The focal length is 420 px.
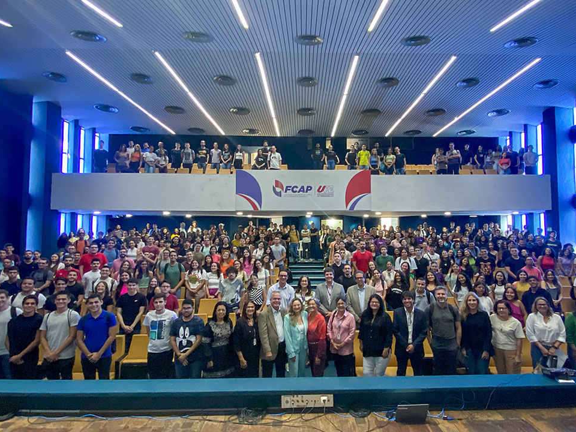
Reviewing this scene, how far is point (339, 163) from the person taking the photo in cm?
1598

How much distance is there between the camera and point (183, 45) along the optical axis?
922cm

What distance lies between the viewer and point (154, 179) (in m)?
12.7

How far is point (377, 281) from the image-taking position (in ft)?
21.4

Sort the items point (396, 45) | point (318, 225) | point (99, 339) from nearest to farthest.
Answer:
point (99, 339), point (396, 45), point (318, 225)

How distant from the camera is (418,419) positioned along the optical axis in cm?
342

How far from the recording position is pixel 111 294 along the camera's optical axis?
6359mm

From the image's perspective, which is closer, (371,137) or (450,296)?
(450,296)

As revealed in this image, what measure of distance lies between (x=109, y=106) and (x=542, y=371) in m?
13.5

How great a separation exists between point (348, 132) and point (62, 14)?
1094 cm

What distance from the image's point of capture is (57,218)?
1323cm

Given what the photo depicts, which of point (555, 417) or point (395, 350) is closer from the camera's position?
point (555, 417)

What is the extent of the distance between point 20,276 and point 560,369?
325 inches

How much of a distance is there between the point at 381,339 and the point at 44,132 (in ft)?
39.8

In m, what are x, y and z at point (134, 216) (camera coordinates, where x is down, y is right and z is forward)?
(0.03, -6.28, 17.58)

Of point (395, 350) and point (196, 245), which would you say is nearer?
point (395, 350)

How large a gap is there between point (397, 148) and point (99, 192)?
30.1 ft

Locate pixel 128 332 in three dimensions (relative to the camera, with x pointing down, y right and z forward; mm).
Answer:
(1540, -2101, 5668)

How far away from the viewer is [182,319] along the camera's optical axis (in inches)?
189

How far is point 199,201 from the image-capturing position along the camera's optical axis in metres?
12.4

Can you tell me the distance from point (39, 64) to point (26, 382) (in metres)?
8.66

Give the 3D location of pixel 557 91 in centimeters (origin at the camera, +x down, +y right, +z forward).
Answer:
(-352, 759, 1125)

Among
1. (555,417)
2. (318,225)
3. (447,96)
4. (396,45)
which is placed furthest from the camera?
(318,225)
